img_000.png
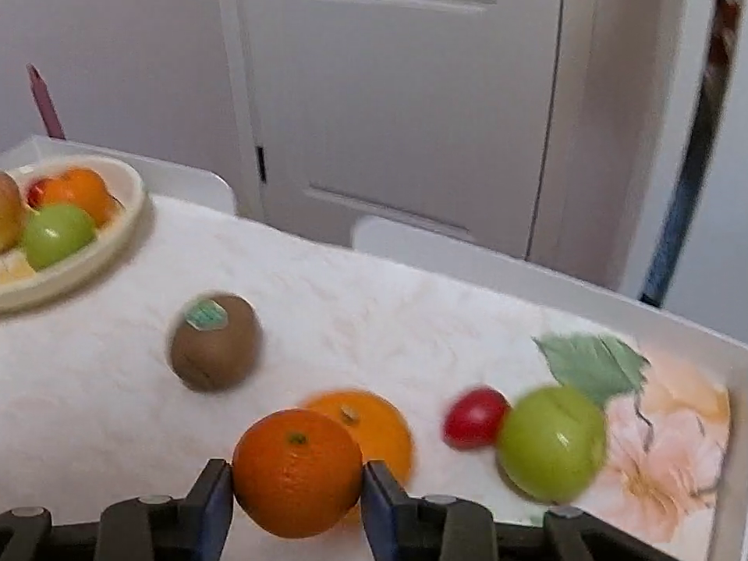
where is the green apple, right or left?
right
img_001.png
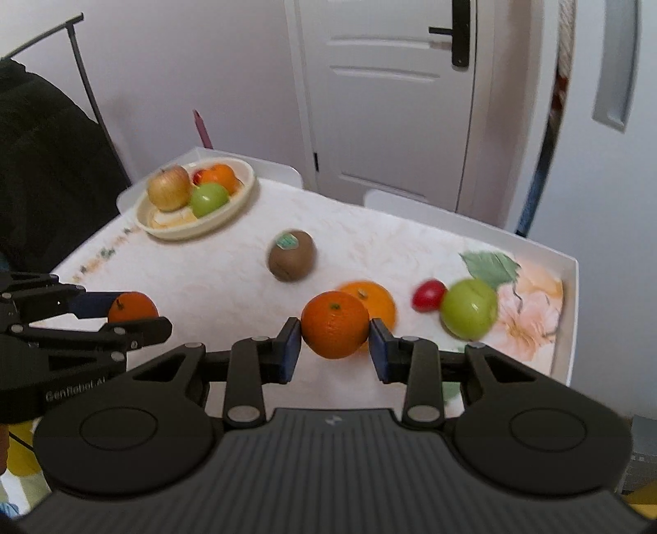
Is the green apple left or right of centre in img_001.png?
right
